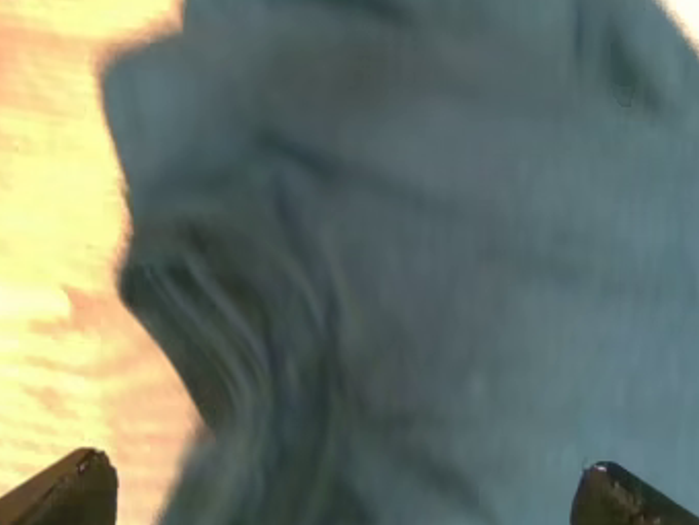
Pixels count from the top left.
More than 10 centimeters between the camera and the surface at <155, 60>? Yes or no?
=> Yes.
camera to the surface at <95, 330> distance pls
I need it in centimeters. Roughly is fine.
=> Approx. 23 centimeters.
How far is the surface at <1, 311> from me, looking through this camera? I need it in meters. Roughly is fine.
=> Approx. 0.23 meters.
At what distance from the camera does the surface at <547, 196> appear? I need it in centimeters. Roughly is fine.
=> Approx. 21 centimeters.
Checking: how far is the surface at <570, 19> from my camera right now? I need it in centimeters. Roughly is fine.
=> Approx. 21 centimeters.
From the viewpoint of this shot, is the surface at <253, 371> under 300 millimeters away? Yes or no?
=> Yes.
